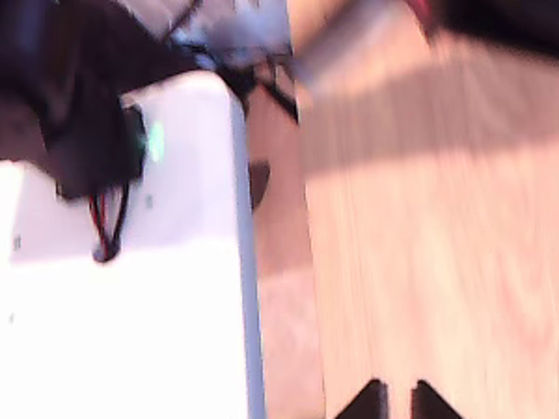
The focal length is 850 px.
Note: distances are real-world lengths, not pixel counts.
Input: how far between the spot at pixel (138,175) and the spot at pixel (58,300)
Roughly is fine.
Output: Approx. 9 cm.
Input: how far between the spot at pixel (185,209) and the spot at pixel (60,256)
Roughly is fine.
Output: Approx. 9 cm.
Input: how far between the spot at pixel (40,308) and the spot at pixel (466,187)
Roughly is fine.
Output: Approx. 27 cm.
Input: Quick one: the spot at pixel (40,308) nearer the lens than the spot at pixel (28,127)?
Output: No.
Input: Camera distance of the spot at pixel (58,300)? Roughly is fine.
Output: Approx. 53 cm.
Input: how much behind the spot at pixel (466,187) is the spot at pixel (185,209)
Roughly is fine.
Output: Approx. 8 cm.
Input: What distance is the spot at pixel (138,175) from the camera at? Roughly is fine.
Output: Approx. 55 cm.
